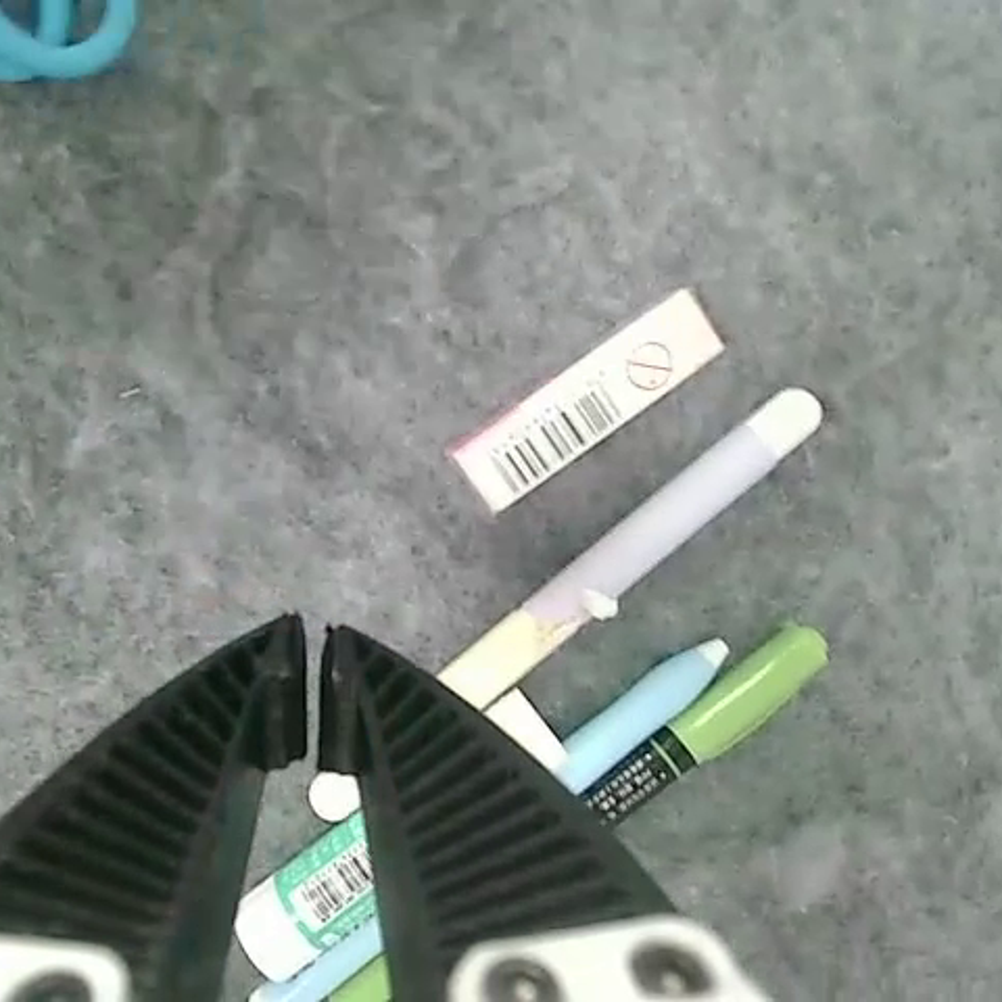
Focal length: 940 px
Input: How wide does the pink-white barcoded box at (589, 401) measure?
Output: 0.7 in.
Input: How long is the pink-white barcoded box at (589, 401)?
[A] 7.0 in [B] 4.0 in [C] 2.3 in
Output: [C] 2.3 in
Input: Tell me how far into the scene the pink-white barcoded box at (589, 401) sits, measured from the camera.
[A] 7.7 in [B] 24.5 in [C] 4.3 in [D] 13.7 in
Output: [A] 7.7 in
